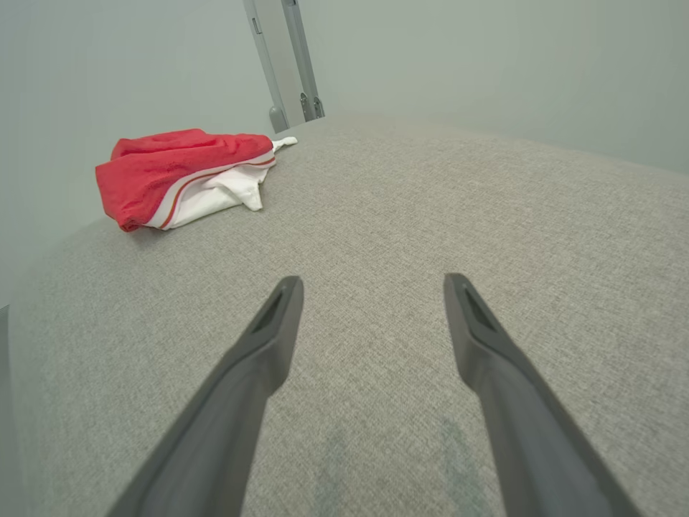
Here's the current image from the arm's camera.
* **farther of the garment at 174,173 and the spot at 187,320:** garment at 174,173
* **measured depth of the spot at 596,229 (cm):** 21.7
* **measured distance the spot at 629,210 to the garment at 174,173 (cm):** 36.0
* **the spot at 128,404 depth (from camera) (cm):** 20.3
